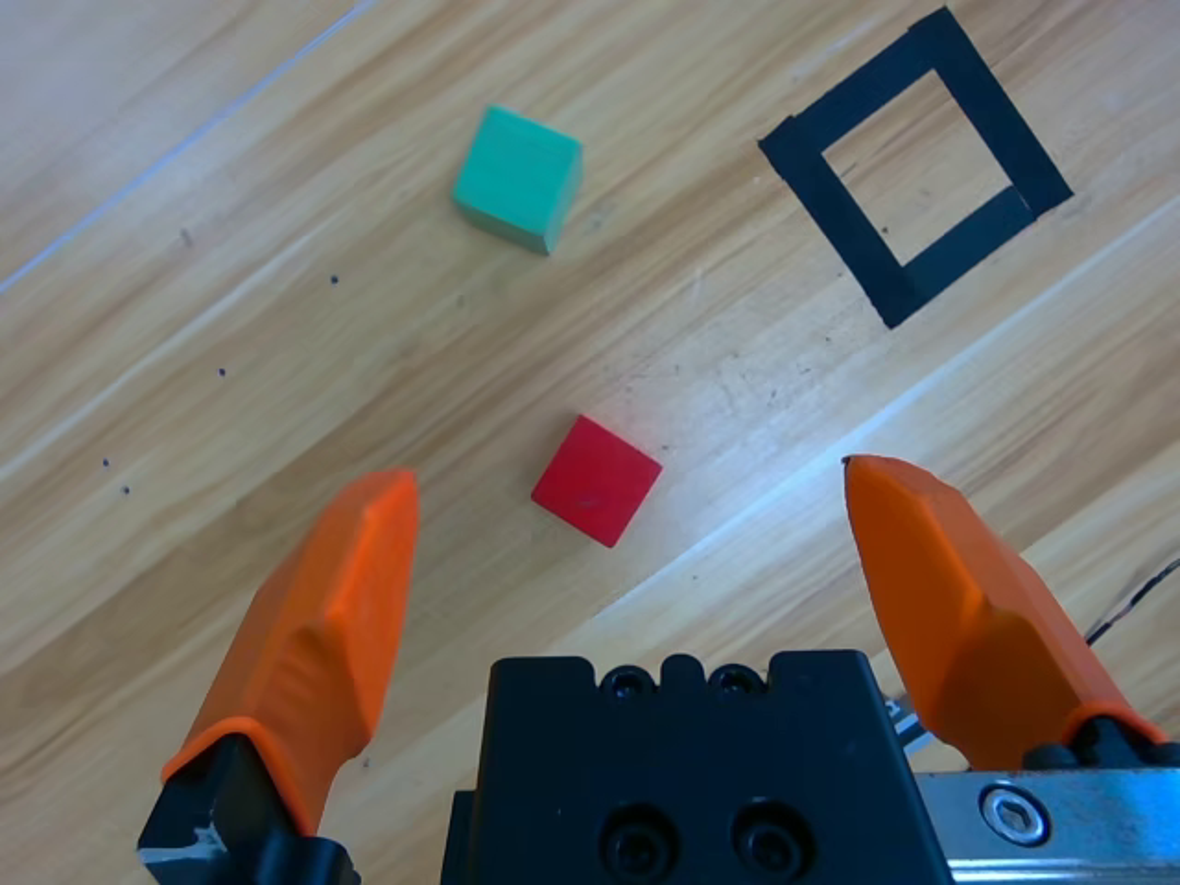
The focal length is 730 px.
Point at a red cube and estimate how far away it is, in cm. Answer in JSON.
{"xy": [600, 478], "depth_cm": 29.0}
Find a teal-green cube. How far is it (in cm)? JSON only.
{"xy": [519, 183], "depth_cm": 28.4}
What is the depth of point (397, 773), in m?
0.338
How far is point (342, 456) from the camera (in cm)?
33.1
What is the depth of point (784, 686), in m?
0.077
